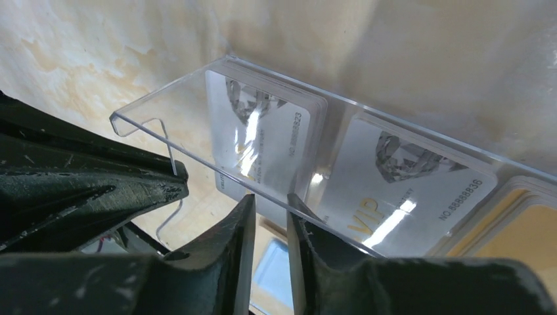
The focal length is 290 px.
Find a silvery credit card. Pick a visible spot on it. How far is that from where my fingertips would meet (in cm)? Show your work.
Where the fingertips would meet: pixel (271, 198), depth ≈ 14.9 cm
Silvery credit card: pixel (402, 193), depth ≈ 12.1 cm
Forward = object depth − fingertip depth = 12.1 − 14.9 = -2.8 cm
Right of the fingertips ≈ 5.7 cm
Down from the fingertips ≈ -0.6 cm
Distance = √(forward² + right² + down²) = √((-2.8)² + 5.7² + (-0.6)²) = 6.4 cm
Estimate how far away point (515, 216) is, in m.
0.107
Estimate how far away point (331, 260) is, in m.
0.068
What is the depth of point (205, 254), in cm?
7.3
